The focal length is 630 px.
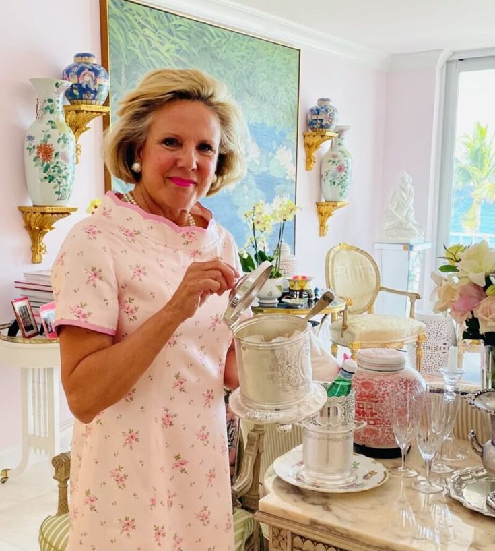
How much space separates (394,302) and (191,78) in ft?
15.1

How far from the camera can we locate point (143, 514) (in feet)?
3.83

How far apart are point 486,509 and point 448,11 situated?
404 centimetres

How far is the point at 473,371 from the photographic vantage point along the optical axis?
5.13 meters

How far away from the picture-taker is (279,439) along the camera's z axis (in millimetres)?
2020

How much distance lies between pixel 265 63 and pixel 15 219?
7.62 feet

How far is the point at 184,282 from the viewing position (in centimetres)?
107

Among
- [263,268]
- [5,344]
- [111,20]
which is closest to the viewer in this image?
[263,268]

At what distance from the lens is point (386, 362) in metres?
1.41

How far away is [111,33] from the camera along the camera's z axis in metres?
3.33

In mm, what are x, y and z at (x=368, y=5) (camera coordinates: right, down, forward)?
(795, -1772, 4148)

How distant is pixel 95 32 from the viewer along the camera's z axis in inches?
129

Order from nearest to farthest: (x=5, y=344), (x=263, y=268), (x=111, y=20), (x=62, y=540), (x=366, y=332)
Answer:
(x=263, y=268) → (x=62, y=540) → (x=5, y=344) → (x=111, y=20) → (x=366, y=332)

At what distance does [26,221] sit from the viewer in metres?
2.99

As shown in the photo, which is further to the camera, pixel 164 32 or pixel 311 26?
pixel 311 26

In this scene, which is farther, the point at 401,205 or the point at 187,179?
the point at 401,205

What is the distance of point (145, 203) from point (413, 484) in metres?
0.78

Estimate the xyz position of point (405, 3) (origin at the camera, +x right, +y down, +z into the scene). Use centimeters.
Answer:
(103, -177, 412)

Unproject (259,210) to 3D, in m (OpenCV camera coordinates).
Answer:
(0.07, -0.39, 3.85)

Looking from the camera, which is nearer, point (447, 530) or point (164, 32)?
point (447, 530)

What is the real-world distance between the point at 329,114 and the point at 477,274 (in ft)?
12.8

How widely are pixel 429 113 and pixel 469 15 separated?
4.68ft

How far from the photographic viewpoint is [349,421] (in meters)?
1.27
